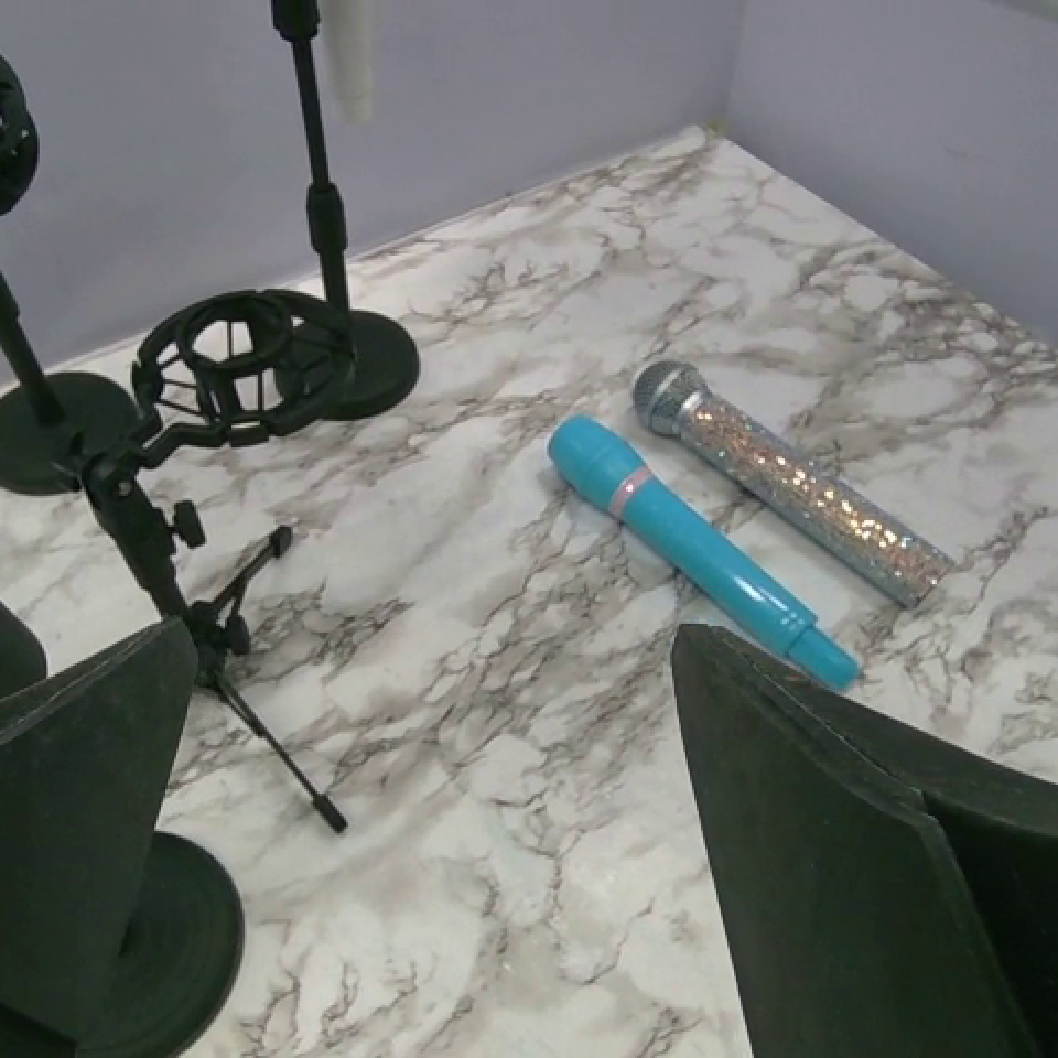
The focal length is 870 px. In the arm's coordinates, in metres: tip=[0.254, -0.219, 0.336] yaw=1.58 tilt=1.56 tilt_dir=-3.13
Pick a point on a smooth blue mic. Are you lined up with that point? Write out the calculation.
Smooth blue mic: at (702, 552)
Where the gripper would land if it went straight down: (455, 1015)
Offset right in the image ≈ 0.146 m
Offset up in the image ≈ 0.244 m
Image right, in the arm's axes = (cos(yaw), sin(yaw)) = (cos(1.58), sin(1.58)) = (-0.009, 1.000)
Image up, in the arm's axes = (-sin(yaw), cos(yaw)) = (-1.000, -0.009)
Move = offset right × image right + offset up × image up = 0.146 × (-0.009, 1.000) + 0.244 × (-1.000, -0.009) = (-0.245, 0.144) m
Target = tip + move = (0.254, -0.219) + (-0.245, 0.144) = (0.009, -0.075) m
Distance to move = √((-0.245)² + 0.144²) = 0.284 m
Lined up (within 0.02 m)? 0.284 ≥ 0.02, so no
